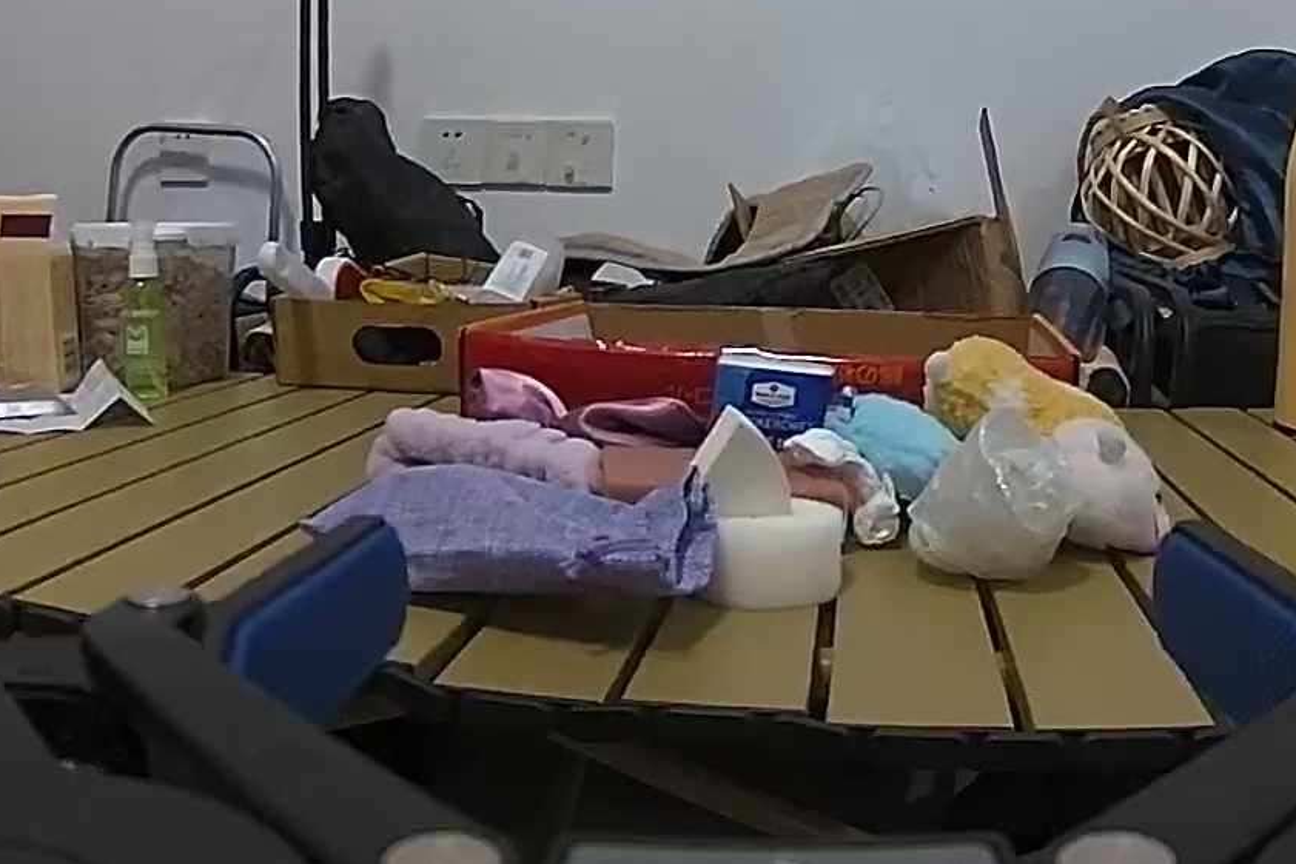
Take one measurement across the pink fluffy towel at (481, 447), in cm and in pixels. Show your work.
Real size ≈ 9.5 cm
Edge pixels: (377, 438), (599, 459)
Size in the image = √((599 − 377)² + (459 − 438)²) = 223 px
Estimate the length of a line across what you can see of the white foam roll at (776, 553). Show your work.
Real size ≈ 4.5 cm
Edge pixels: (715, 553), (840, 553)
Size in the image = 840 − 715 = 125 px
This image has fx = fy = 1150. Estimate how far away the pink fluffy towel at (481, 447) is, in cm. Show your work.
Distance from the camera = focal length × real size ÷ size in the image = 1150 × 9.5 ÷ 223 = 49.0 cm
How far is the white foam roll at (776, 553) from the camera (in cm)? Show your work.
Distance from the camera = focal length × real size ÷ size in the image = 1150 × 4.5 ÷ 125 = 41.4 cm
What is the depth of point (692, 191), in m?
1.388
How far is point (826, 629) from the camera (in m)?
0.379
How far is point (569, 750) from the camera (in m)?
0.309
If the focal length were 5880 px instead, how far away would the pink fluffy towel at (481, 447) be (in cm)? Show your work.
Distance from the camera = focal length × real size ÷ size in the image = 5880 × 9.5 ÷ 223 = 250.5 cm
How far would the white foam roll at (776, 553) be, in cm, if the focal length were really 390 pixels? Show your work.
Distance from the camera = focal length × real size ÷ size in the image = 390 × 4.5 ÷ 125 = 14.0 cm
